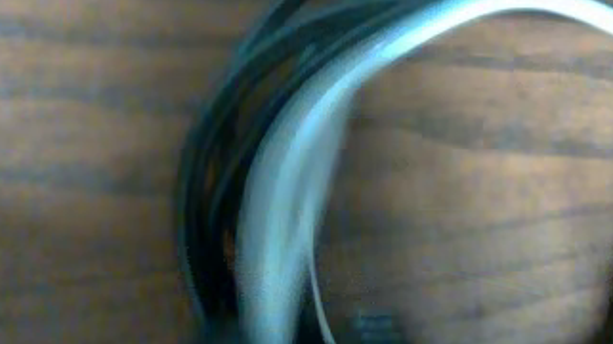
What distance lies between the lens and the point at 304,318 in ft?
0.35

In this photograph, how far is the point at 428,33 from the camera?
11.9cm

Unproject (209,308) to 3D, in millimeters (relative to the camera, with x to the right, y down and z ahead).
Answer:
(-17, 23, 107)

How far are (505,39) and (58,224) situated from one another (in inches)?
3.72

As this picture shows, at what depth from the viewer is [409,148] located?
121 millimetres

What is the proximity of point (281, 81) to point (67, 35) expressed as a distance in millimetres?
40

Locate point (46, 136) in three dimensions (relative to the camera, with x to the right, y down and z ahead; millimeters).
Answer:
(-46, -6, 109)

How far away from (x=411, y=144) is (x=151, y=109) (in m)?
0.05

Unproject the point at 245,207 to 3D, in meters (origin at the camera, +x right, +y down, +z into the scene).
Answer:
(-0.010, 0.006, 0.104)

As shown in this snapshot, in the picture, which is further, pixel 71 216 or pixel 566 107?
pixel 566 107

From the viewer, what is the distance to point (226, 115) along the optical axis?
0.11 m

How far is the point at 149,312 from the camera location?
10.8 cm

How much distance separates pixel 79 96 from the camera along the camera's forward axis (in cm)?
11.1

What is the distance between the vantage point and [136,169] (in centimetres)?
11.1

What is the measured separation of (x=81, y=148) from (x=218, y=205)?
27mm

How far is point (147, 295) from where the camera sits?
4.27 inches

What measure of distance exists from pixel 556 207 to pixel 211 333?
76 mm

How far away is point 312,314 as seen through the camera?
0.11 metres

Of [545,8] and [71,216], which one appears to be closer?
[71,216]

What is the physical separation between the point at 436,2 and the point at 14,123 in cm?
7.9
